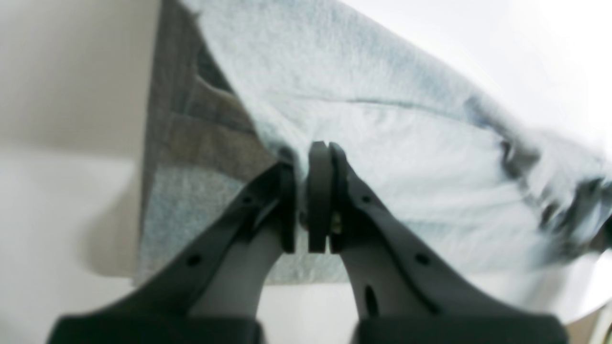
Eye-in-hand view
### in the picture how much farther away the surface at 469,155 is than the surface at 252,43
6.8 centimeters

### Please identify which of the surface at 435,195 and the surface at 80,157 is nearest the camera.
the surface at 80,157

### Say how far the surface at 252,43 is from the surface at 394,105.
13.0 centimeters

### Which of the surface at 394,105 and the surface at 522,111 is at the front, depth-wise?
the surface at 394,105

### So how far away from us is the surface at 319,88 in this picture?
20.9 centimeters

